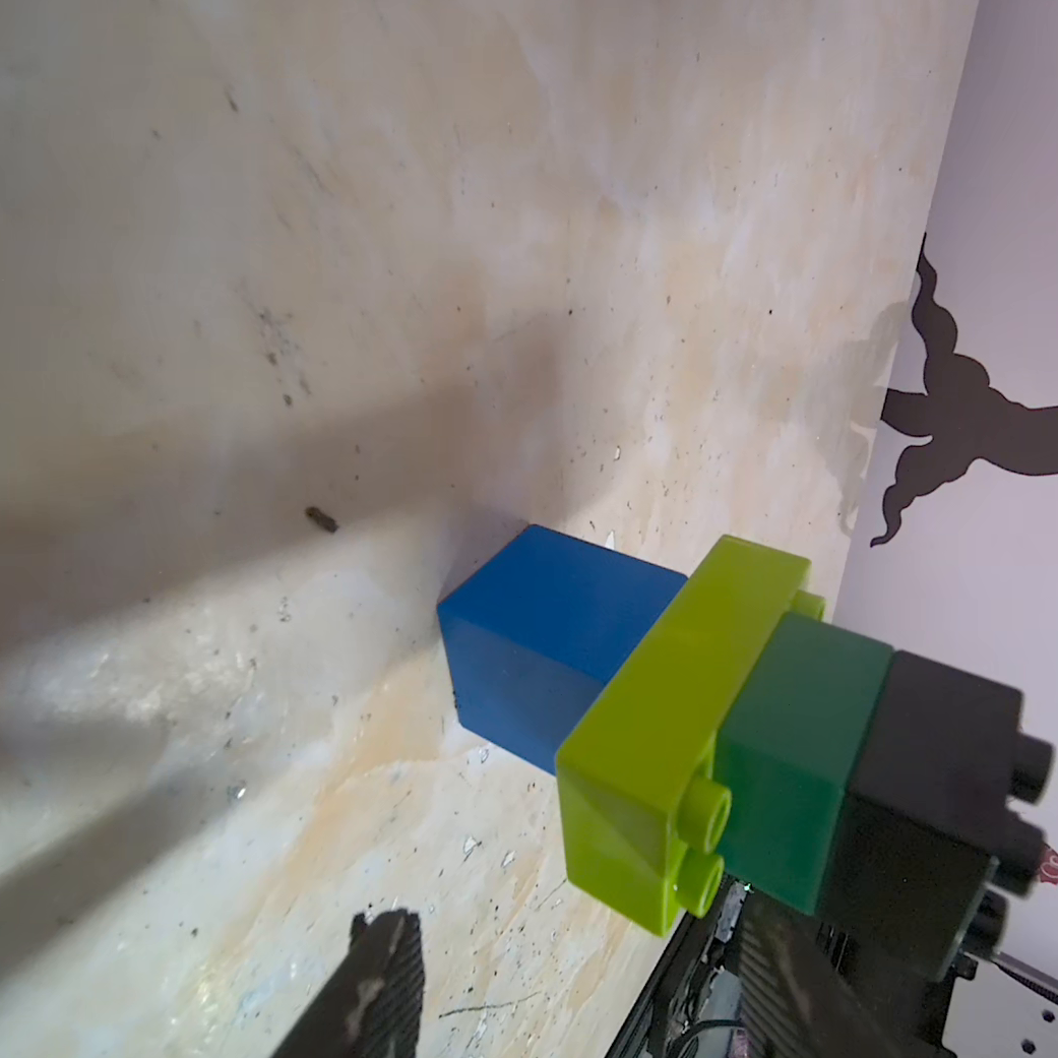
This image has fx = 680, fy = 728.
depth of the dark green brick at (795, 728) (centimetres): 10.3
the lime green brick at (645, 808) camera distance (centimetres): 9.5
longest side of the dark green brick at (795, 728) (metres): 0.042
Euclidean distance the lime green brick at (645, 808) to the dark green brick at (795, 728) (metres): 0.026
